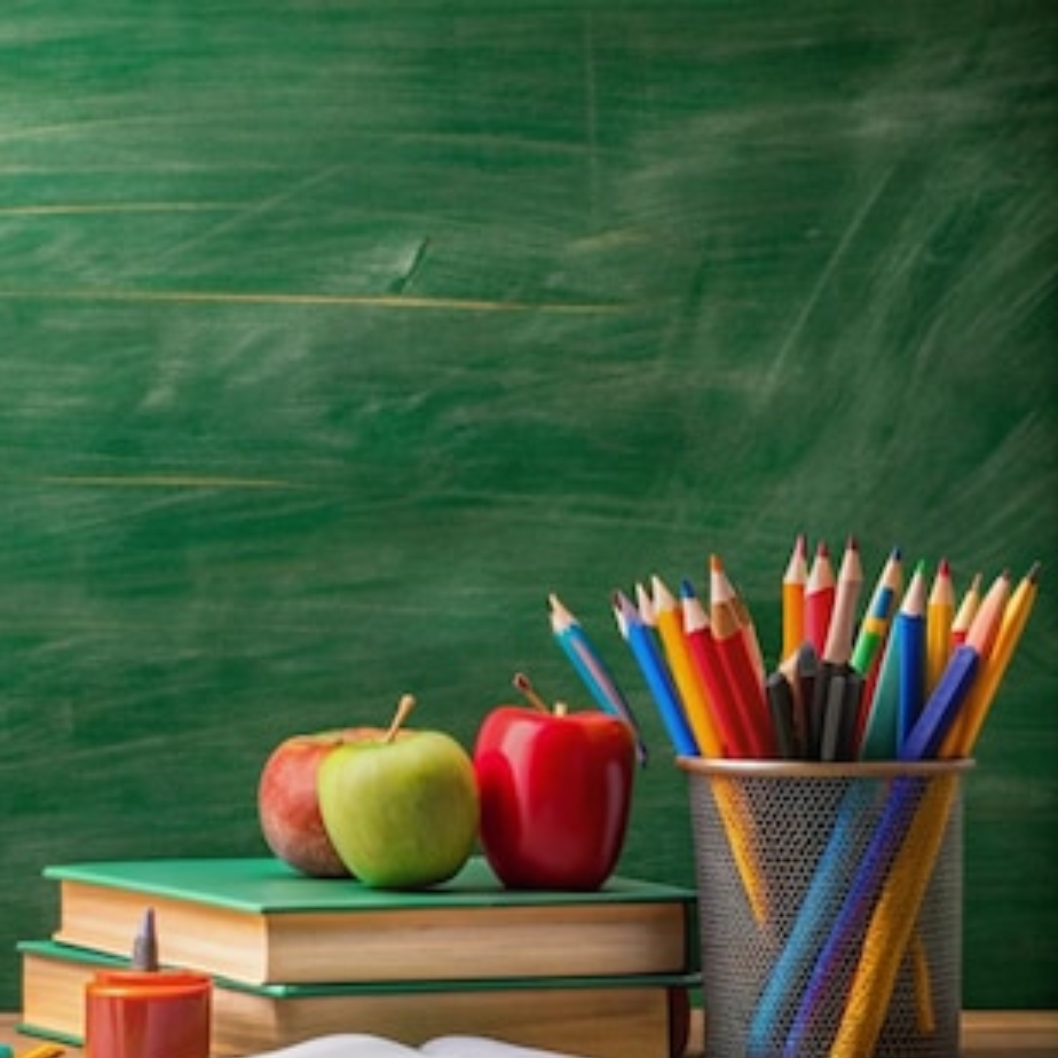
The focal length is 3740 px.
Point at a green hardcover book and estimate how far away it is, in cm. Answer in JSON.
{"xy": [393, 1011], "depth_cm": 130.9}
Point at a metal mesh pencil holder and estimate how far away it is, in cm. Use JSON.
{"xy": [829, 915], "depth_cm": 129.6}
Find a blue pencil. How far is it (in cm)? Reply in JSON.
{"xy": [884, 843], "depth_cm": 129.2}
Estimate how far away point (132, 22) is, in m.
1.52
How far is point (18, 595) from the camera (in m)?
1.51
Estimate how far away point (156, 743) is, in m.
1.51
